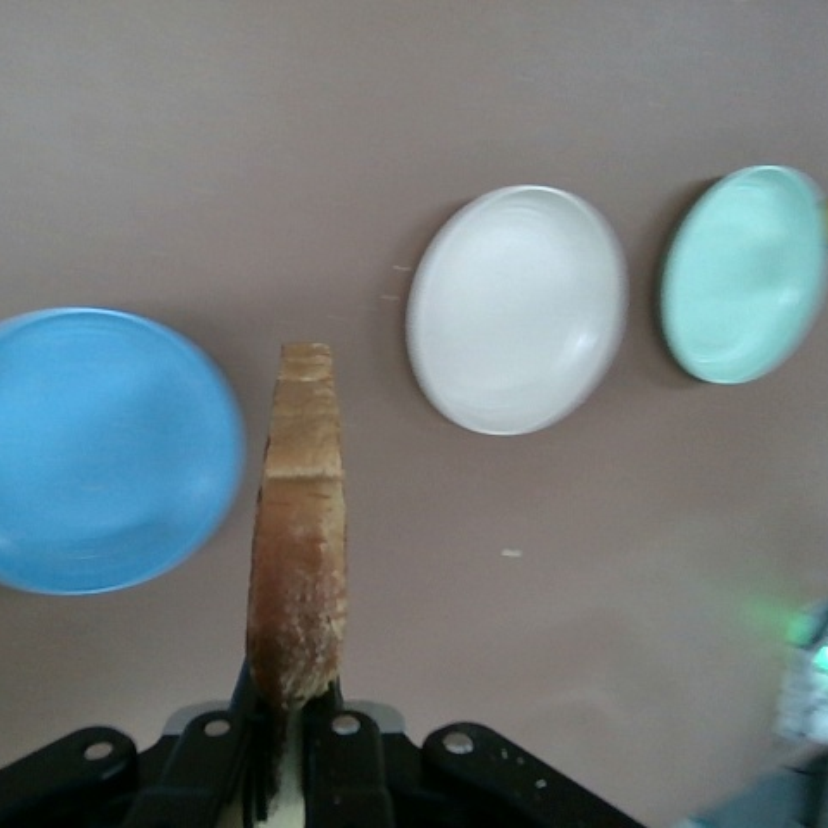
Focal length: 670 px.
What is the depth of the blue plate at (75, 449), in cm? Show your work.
Actual size ≈ 19.7 cm
Opposite edges: (75, 309), (75, 592)
Size in pixels = 592 - 309 = 283 px
Depth = focal length * actual size / size in pixels = 670 * 19.7 / 283 = 46.6 cm
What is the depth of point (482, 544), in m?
0.617
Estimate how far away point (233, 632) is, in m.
0.546
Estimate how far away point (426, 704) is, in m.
0.647
